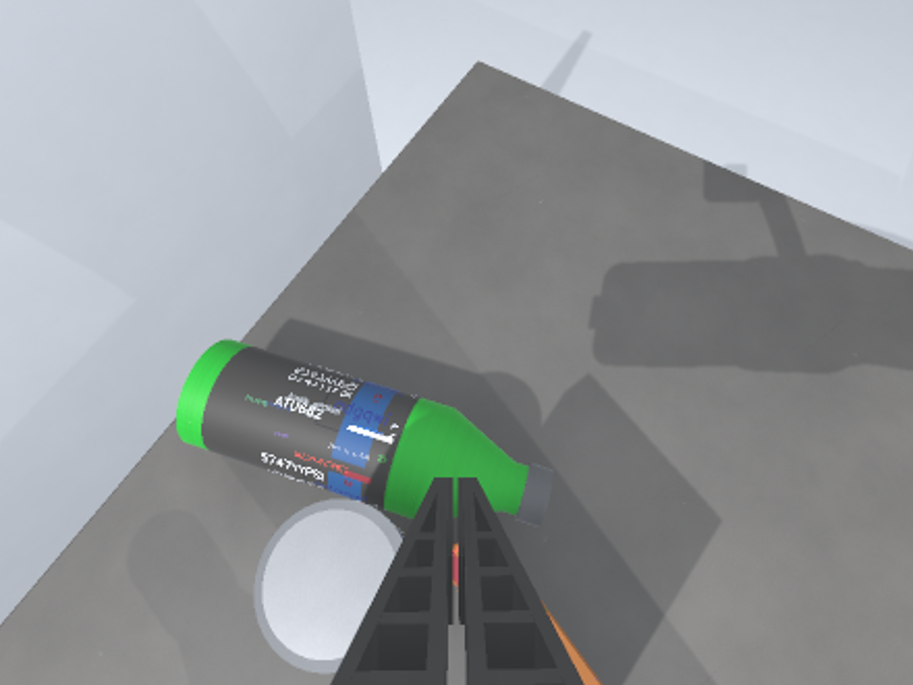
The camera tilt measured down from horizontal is 68°.
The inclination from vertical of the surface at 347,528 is 90°.
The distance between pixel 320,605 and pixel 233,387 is 14 centimetres.
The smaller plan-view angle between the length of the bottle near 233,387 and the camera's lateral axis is 17°.
